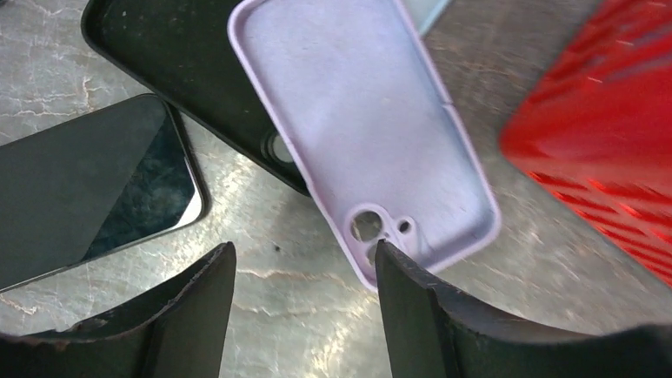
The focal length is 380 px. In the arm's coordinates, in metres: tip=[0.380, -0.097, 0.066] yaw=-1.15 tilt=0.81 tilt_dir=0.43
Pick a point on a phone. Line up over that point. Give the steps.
Phone: at (77, 192)
Going straight down, the gripper lands at: (306, 234)
Gap right in the picture ≈ -0.121 m
Gap up in the picture ≈ 0.023 m
Picture right, in the arm's axes = (cos(yaw), sin(yaw)) = (cos(-1.15), sin(-1.15)) = (0.408, -0.913)
Picture up, in the arm's axes = (-sin(yaw), cos(yaw)) = (0.913, 0.408)
Move = gap right * picture right + gap up * picture up = -0.121 * (0.408, -0.913) + 0.023 * (0.913, 0.408) = (-0.028, 0.120) m
Target = tip + move = (0.380, -0.097) + (-0.028, 0.120) = (0.352, 0.023) m
Length of the move = sqrt((-0.028)^2 + 0.120^2) = 0.123 m
Already lined up (within 0.02 m)? 0.123 >= 0.02, so no
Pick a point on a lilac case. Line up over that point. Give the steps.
Lilac case: at (336, 61)
Going straight down, the gripper lands at: (306, 234)
Gap right in the picture ≈ 0.014 m
Gap up in the picture ≈ 0.086 m
Picture right, in the arm's axes = (cos(yaw), sin(yaw)) = (cos(-1.15), sin(-1.15)) = (0.408, -0.913)
Picture up, in the arm's axes = (-sin(yaw), cos(yaw)) = (0.913, 0.408)
Move = gap right * picture right + gap up * picture up = 0.014 * (0.408, -0.913) + 0.086 * (0.913, 0.408) = (0.084, 0.022) m
Target = tip + move = (0.380, -0.097) + (0.084, 0.022) = (0.464, -0.075) m
Length of the move = sqrt(0.084^2 + 0.022^2) = 0.087 m
Already lined up (within 0.02 m)? 0.087 >= 0.02, so no
